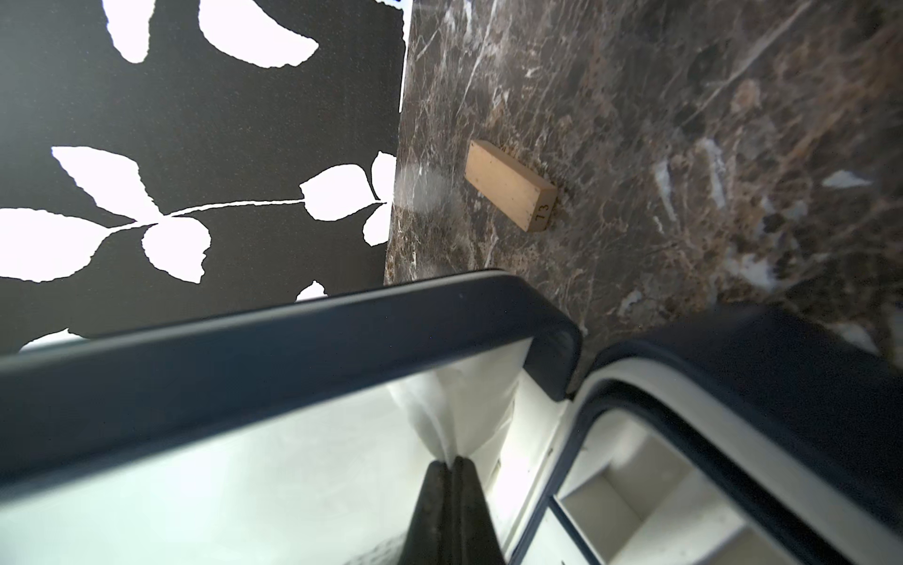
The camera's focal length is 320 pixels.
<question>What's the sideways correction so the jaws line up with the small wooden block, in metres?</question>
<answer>0.038 m right.</answer>
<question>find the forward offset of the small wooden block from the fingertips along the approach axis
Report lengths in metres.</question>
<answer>0.126 m.</answer>
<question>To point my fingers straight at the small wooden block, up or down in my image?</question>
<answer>Up.</answer>
